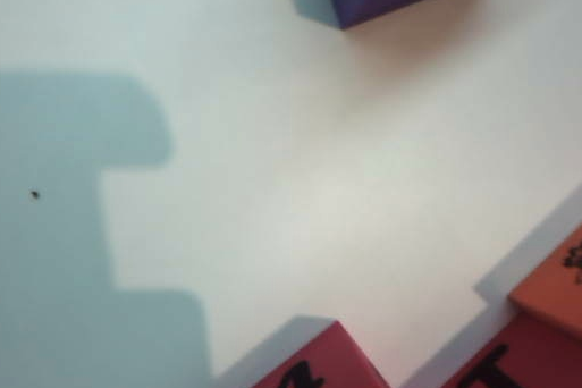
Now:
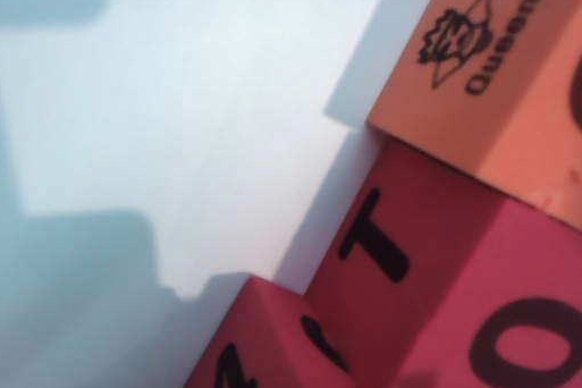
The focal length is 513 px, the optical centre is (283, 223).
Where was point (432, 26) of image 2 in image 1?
[577, 245]
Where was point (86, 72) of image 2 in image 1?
[334, 280]
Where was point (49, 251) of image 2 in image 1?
out of view
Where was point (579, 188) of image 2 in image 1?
out of view
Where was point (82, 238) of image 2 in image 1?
out of view
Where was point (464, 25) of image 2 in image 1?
out of view
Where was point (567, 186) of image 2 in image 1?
out of view
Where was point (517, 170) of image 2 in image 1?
out of view
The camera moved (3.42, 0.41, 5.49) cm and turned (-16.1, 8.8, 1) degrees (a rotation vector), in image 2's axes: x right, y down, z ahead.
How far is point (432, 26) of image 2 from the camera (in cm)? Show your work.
In image 1: (577, 245)
Lens distortion: small
Without the rotation = (577, 245) rotated by (16.1, -8.8, -1) degrees = (485, 98)
Parallax in y = 98 − 26 = 72 px
Pixels from centre = 98 − 223 = -125 px
Depth = (focal length × move down − pixels from centre × move ahead) ÷ parallax = (513 × 0.41 − (-125) × 5.49) ÷ 72 = (210.33 − (-686.25)) ÷ 72 = 896.58 ÷ 72 = 12.5 cm
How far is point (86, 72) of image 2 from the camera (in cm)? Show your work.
In image 1: (334, 280)
Lens distortion: small
Without the rotation = (334, 280) rotated by (16.1, -8.8, -1) degrees = (254, 134)
Parallax in x = 254 − 86 = 168 px
Pixels from centre = 254 − 283 = -29 px
Depth = (focal length × move right − pixels from centre × move ahead) ÷ parallax = (513 × 3.42 − (-29) × 5.49) ÷ 168 = (1754.46 − (-159.21)) ÷ 168 = 1913.67 ÷ 168 = 11.4 cm
